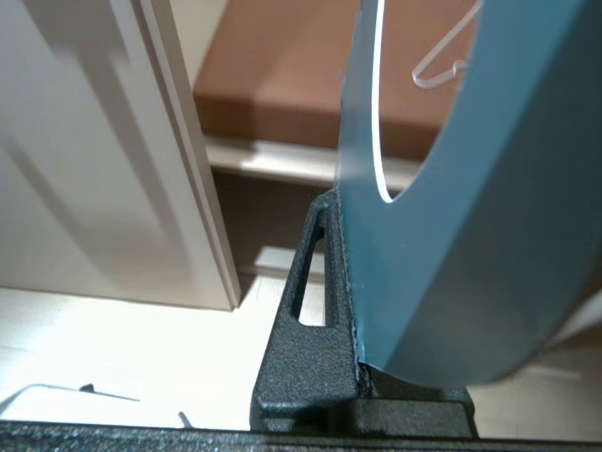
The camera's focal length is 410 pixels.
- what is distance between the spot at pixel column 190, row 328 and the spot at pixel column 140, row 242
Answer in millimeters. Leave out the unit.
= 323
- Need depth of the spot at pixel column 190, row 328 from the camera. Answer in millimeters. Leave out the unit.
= 946
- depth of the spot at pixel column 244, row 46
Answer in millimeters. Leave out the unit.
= 659
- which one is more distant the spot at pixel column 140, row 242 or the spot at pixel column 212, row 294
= spot at pixel column 212, row 294
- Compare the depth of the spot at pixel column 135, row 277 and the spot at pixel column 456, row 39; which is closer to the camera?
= spot at pixel column 456, row 39
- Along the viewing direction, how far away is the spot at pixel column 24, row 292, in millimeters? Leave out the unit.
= 982
